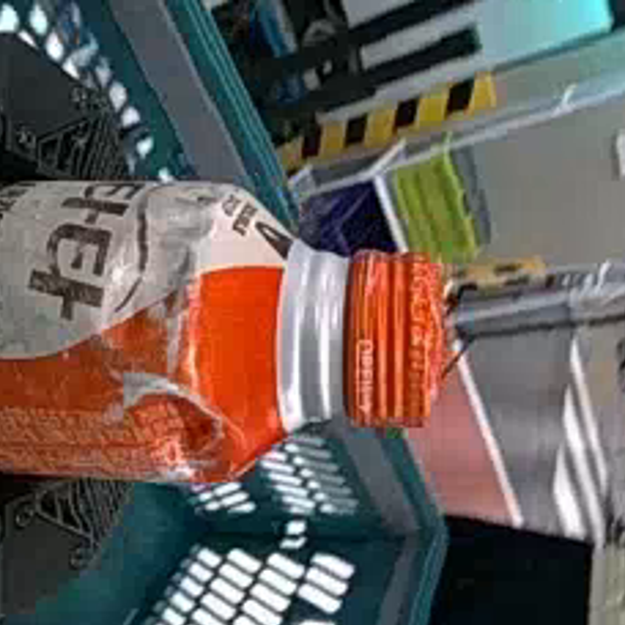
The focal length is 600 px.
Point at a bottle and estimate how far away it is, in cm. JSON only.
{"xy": [113, 333], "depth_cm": 10.9}
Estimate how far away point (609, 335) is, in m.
4.70
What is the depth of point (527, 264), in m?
2.11
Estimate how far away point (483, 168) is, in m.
1.99
